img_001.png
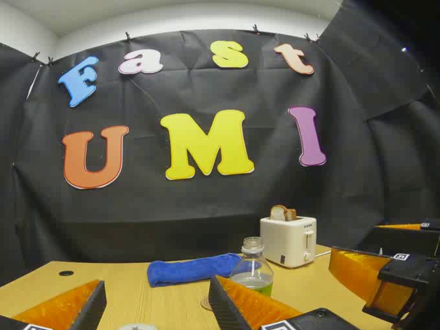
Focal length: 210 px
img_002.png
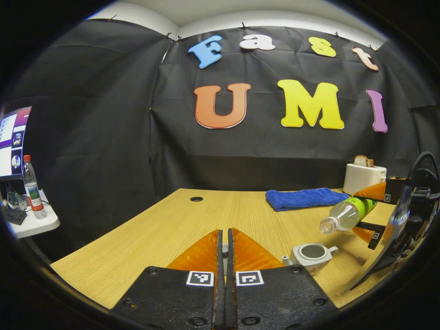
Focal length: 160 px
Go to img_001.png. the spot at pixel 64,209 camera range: 64.0 centimetres
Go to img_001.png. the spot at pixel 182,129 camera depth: 80.6 centimetres
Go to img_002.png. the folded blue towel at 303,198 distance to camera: 49.5 centimetres
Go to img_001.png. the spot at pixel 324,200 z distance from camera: 80.9 centimetres
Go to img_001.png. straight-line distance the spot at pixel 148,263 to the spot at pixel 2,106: 109.1 centimetres
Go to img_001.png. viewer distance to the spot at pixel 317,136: 85.7 centimetres
